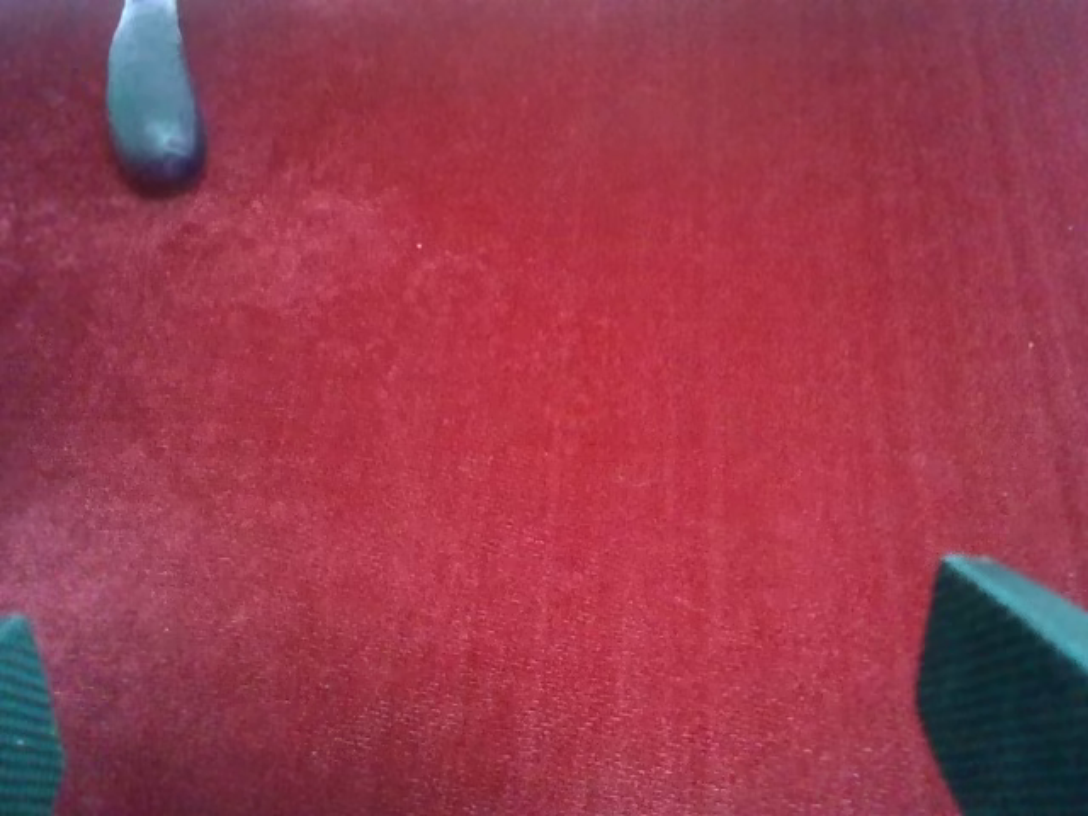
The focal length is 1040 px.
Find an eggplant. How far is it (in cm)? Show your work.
Location: (155, 102)
Edge pixels: (106, 101), (195, 86)
Size in pixels = √((195 − 106)² + (101 − 86)²) = 90 px
Physical size ≈ 4.2 cm
Depth = focal length × physical size ÷ size in pixels = 1040 × 4.2 ÷ 90 = 48.5 cm
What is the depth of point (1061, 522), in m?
0.391
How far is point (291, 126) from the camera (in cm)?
53.6
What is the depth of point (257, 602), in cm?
39.4
